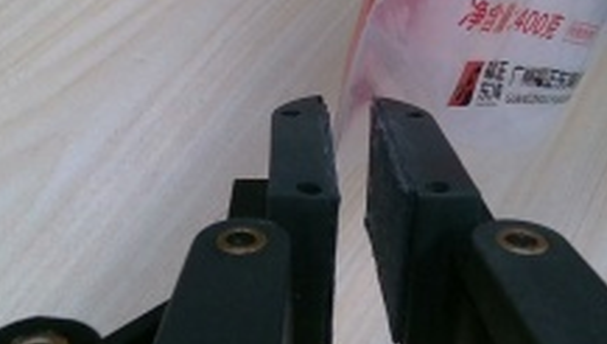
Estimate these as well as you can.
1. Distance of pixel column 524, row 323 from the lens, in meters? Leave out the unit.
0.061
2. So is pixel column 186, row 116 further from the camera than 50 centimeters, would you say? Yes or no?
no
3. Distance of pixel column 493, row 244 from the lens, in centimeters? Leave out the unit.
7.4
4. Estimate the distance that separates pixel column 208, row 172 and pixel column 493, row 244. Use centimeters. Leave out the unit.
14.0
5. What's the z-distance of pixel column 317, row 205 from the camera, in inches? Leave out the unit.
3.2
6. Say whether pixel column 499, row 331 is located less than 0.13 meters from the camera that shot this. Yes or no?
yes
